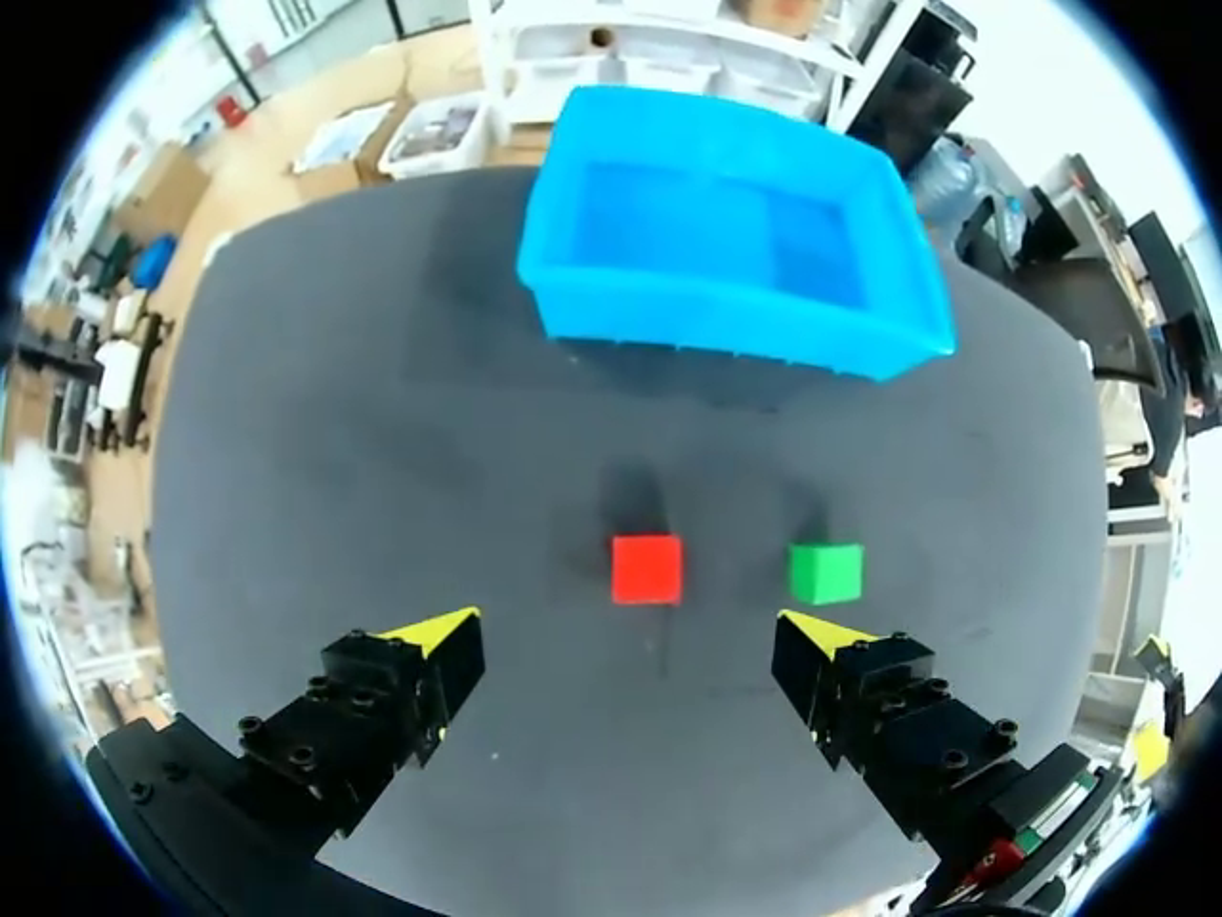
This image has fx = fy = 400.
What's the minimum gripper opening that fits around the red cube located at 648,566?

about 0.032 metres

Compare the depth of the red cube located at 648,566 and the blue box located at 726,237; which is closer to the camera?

the red cube

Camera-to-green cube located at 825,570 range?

about 0.183 metres

